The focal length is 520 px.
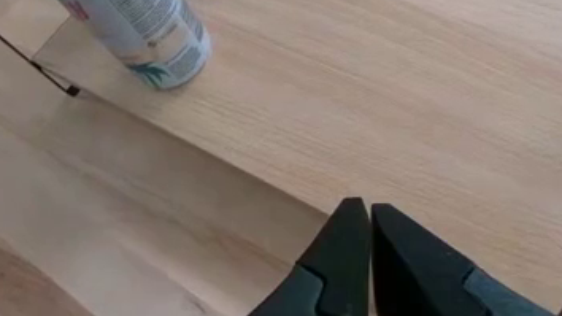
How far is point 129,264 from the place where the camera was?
35.0cm

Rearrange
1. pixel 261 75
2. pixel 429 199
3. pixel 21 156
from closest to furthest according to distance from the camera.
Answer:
pixel 429 199 < pixel 261 75 < pixel 21 156

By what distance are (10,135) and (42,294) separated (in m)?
0.153

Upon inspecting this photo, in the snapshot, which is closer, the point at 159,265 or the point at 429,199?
the point at 429,199

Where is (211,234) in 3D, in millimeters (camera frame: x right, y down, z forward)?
(-43, 48, 338)

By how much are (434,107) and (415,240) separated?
205 millimetres

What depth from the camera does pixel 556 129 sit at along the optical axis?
0.244 meters

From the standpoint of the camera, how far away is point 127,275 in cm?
34.6

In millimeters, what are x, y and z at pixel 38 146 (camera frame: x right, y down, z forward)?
(-191, -9, 430)

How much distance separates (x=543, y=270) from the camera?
21.8cm

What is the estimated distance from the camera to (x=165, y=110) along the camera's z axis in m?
0.340

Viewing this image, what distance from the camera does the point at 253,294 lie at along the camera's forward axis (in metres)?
0.310

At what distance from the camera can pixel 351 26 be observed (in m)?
0.318

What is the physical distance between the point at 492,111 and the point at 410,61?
58 millimetres

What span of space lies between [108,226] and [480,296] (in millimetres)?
338

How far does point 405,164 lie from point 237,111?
11.1 cm

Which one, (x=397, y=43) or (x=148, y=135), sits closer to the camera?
(x=397, y=43)

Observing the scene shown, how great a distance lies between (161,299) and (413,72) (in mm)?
206

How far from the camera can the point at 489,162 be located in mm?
248

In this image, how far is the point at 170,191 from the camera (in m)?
0.365

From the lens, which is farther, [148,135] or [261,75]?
[148,135]

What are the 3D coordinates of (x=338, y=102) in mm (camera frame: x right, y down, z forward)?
(34, -32, 296)

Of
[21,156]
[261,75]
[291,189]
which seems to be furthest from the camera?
[21,156]
